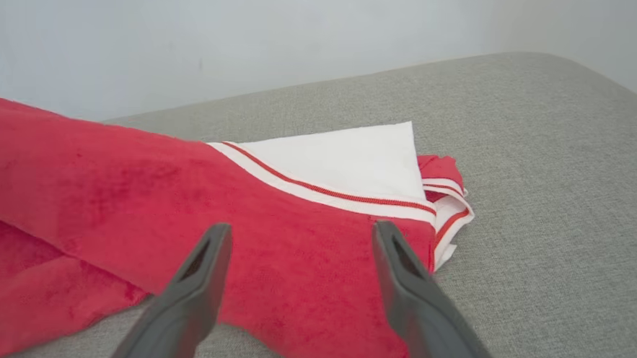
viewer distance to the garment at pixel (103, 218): 20.9 centimetres.
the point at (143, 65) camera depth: 58.1 centimetres.
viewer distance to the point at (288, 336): 15.9 centimetres.
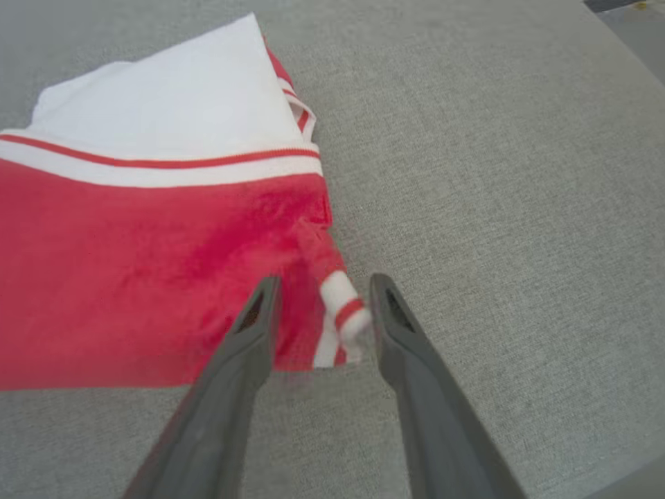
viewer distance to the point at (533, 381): 13.7 centimetres.
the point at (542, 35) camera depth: 21.4 centimetres.
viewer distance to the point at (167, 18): 22.7 centimetres.
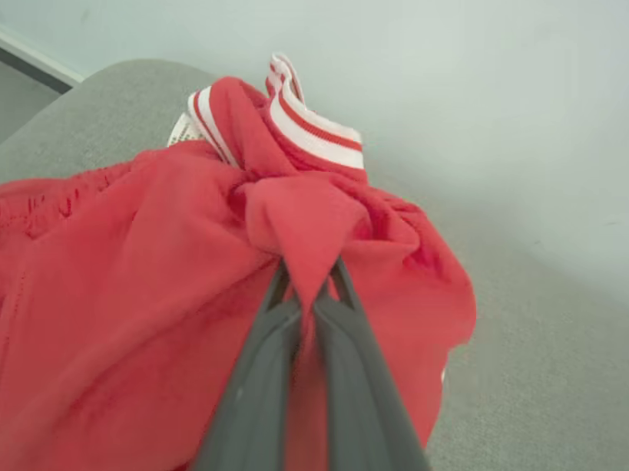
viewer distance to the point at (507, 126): 46.3 centimetres.
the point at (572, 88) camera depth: 41.5 centimetres.
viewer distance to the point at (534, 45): 39.4 centimetres.
